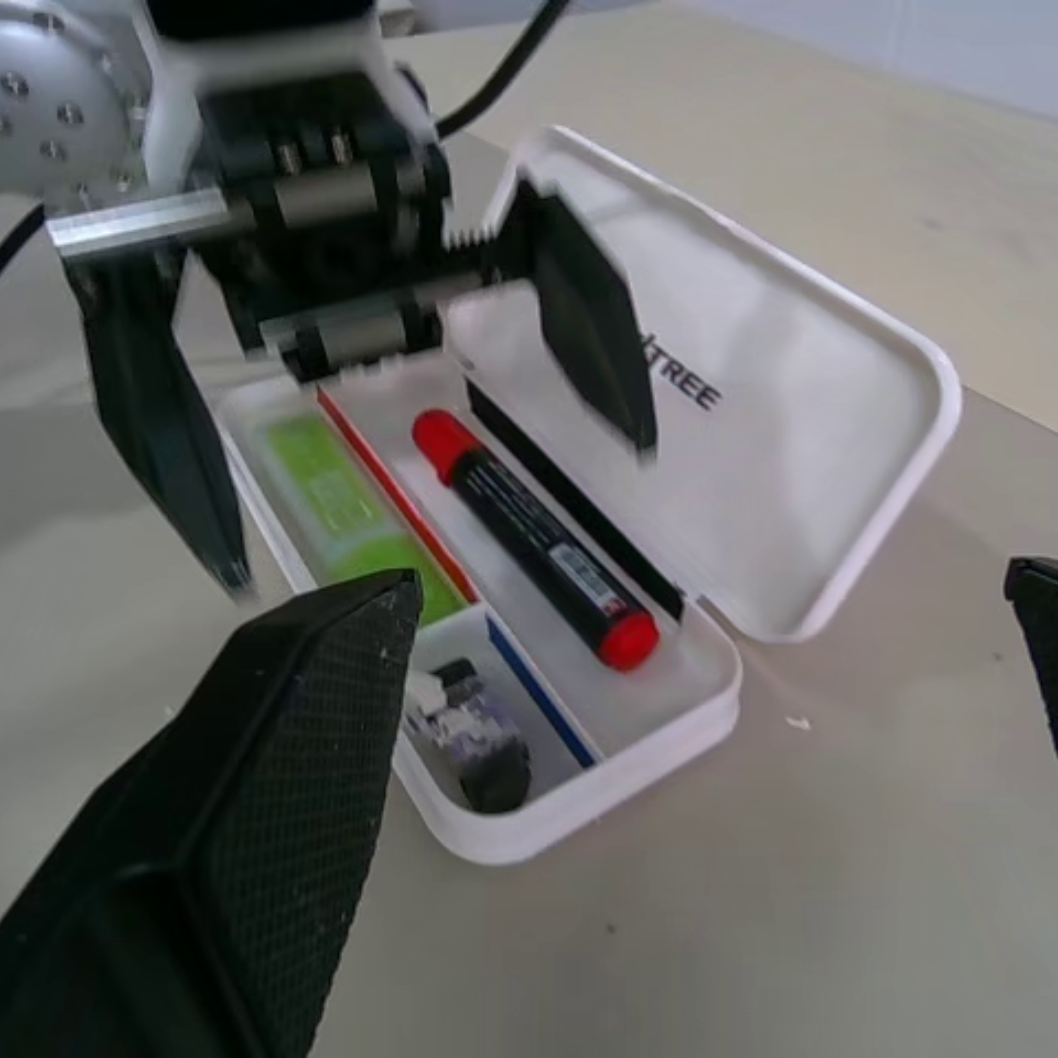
In the camera's view, should the gripper head left or right to get from the green highlighter at <344, 530> to the red marker at <576, 583>?
Answer:
right
If the arm picks up objects in order from the right of the image to the left, which does it grab first, the green highlighter at <344, 530> or the red marker at <576, 583>?
Answer:
the red marker
